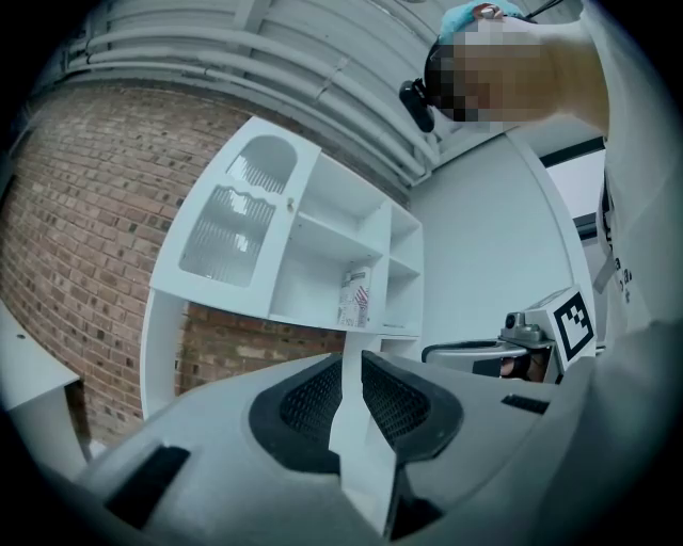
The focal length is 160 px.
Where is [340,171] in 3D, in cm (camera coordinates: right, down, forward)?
(-2.2, -43.9, 62.5)

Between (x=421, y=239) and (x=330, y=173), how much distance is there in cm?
59.8

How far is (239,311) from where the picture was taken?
0.328 metres

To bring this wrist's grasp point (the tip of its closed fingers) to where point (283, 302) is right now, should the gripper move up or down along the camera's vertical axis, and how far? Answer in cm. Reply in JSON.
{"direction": "down", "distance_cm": 6.5}

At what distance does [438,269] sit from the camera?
106.9 cm

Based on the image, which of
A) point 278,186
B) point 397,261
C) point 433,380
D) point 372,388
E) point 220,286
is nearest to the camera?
point 433,380

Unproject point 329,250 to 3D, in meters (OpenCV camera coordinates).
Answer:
(-0.072, -0.100, 0.689)

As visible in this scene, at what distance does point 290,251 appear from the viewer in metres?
0.675

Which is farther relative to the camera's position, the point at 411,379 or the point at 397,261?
the point at 397,261

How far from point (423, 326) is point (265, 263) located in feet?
3.521

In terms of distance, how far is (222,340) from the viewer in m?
0.521

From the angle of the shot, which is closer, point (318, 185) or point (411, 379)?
point (411, 379)

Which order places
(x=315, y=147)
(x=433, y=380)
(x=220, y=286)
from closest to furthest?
(x=433, y=380) < (x=220, y=286) < (x=315, y=147)

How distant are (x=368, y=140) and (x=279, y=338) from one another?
139.2 centimetres

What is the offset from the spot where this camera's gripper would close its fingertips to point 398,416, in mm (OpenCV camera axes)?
(17, 16, -49)

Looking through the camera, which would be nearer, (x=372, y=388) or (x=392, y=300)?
(x=372, y=388)

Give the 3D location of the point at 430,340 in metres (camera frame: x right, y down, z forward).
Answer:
(0.570, 0.456, 0.971)

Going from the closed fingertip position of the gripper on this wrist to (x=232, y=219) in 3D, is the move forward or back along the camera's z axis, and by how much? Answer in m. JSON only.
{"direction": "forward", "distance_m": 0.243}

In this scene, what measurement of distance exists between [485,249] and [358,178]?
2.869 feet

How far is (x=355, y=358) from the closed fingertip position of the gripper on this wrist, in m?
0.617

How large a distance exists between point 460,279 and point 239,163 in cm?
124.2

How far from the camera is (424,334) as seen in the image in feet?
3.355

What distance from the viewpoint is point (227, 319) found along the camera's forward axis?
0.549 meters

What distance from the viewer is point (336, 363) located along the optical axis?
0.322ft

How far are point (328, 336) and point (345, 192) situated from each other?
723 mm

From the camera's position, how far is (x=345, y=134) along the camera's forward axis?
37.81 inches

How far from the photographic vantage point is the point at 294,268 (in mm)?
675
